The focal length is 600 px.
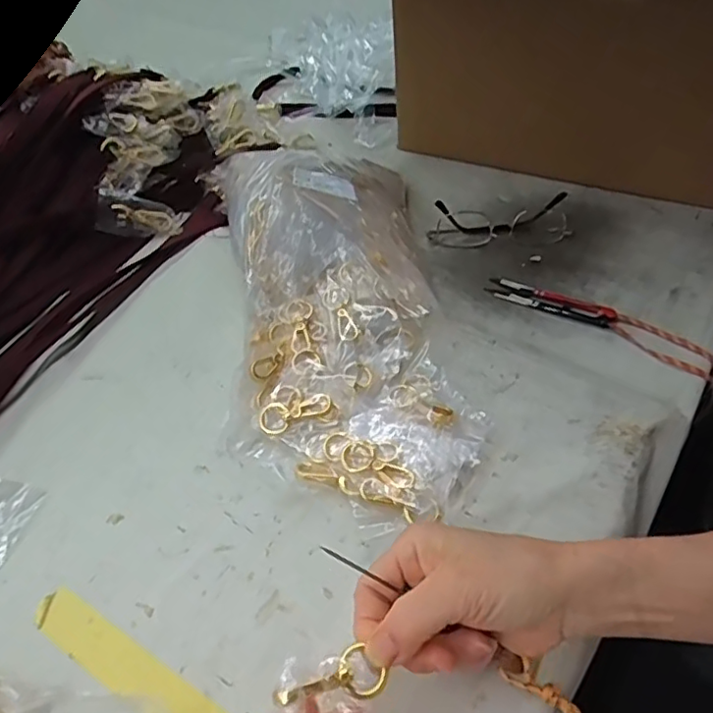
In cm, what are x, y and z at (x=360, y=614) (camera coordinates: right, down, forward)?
(0.2, 12.3, 28.6)

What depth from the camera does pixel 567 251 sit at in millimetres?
546

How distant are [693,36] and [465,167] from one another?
0.241 m

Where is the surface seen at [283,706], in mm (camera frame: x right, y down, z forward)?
(-31, 149, 256)

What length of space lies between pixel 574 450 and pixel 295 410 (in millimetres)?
189

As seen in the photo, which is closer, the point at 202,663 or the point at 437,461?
the point at 202,663

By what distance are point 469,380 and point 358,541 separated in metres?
0.148

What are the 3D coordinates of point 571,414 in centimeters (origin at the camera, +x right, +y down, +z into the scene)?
(15.0, 4.1, 41.9)

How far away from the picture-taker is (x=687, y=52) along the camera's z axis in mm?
488

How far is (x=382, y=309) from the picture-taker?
0.454m

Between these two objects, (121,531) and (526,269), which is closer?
(121,531)

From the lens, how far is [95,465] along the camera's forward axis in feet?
1.337

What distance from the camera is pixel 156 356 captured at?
47.1cm

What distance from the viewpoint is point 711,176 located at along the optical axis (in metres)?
0.666

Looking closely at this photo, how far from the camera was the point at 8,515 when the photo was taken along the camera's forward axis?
385 millimetres

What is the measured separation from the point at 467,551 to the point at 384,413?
0.463 ft

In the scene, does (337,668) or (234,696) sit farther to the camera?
(234,696)

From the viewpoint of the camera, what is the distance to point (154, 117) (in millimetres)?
618

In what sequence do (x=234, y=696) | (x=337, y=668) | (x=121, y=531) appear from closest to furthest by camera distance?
(x=337, y=668)
(x=234, y=696)
(x=121, y=531)

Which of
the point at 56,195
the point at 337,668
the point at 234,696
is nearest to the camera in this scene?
the point at 337,668

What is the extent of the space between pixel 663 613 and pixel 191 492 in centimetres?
27.8

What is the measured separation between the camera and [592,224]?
1.865 feet

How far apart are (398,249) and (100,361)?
0.249m
